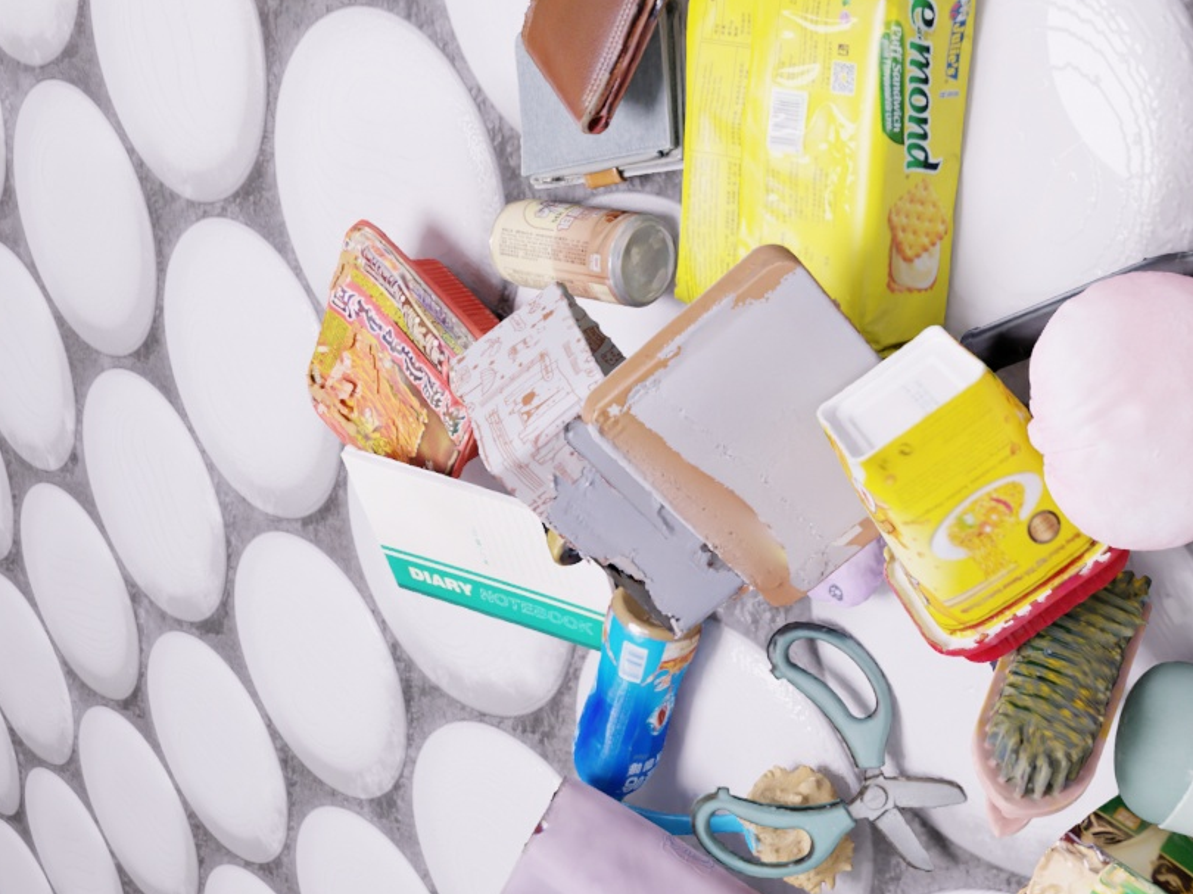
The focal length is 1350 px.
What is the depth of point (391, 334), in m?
0.94
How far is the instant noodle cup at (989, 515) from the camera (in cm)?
65.3
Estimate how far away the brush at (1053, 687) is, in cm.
66.1
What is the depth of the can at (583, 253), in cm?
85.4
